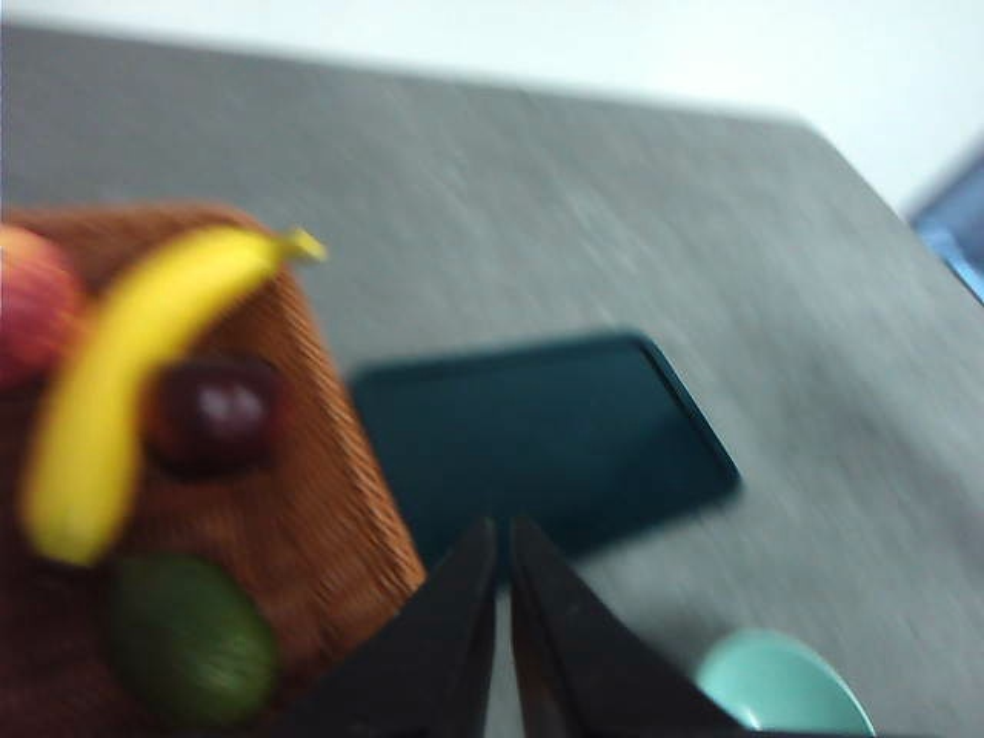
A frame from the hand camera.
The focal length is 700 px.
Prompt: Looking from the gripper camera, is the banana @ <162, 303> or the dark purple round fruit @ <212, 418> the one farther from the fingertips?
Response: the banana

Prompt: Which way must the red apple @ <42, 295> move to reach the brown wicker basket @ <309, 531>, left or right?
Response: right

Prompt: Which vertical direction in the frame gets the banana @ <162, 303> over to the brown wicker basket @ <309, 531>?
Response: down

